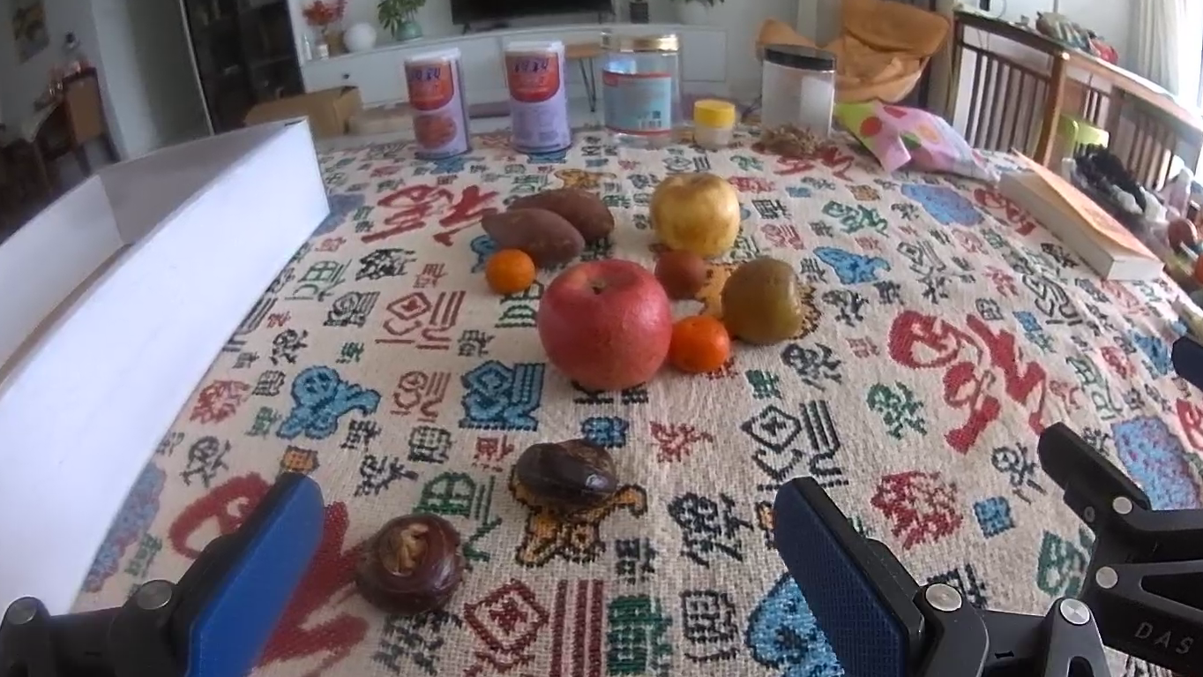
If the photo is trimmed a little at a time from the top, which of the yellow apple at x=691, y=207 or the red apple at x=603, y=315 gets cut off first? the yellow apple
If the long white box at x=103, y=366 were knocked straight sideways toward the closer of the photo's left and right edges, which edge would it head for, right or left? left
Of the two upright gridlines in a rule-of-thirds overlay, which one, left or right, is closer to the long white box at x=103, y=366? left
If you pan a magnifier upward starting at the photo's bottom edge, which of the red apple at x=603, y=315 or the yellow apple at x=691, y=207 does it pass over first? the red apple
